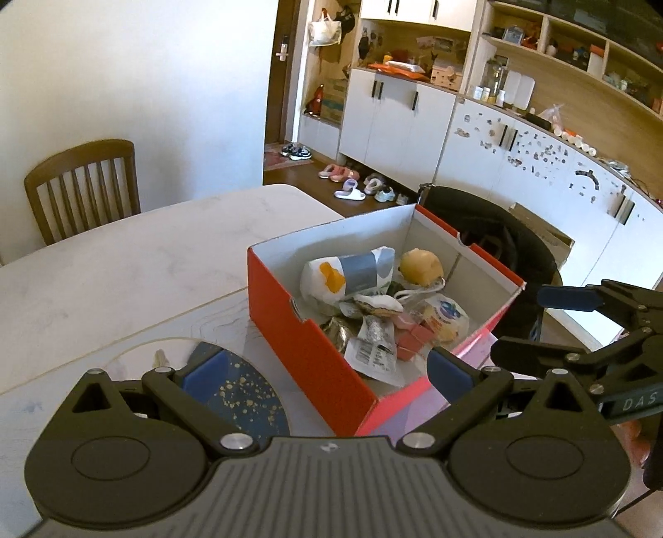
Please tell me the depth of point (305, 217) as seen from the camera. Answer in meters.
Close to 0.590 m.

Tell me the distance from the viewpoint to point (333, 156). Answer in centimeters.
It's 267.3 cm away.

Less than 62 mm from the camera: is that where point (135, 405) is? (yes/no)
No

